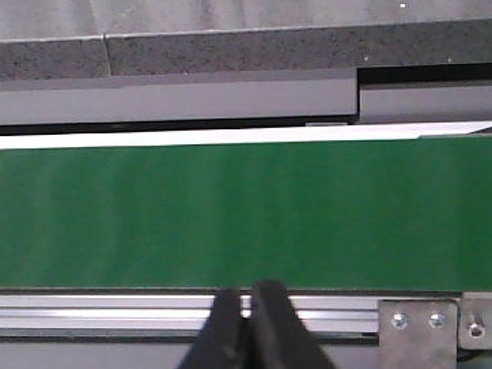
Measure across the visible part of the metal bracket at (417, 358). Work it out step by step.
Physical span ≈ 3.3 cm
Edges: (379, 358), (455, 358)
Span in pixels = 455 − 379 = 76 px
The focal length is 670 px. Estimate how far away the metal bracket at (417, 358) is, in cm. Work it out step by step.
Distance from the camera = focal length × physical span ÷ span in pixels = 670 × 3.3 ÷ 76 = 29.1 cm
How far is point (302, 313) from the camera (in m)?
0.301
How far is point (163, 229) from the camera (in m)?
0.351
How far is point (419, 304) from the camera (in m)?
0.289
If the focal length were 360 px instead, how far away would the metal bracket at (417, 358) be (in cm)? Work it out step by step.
Distance from the camera = focal length × physical span ÷ span in pixels = 360 × 3.3 ÷ 76 = 15.6 cm
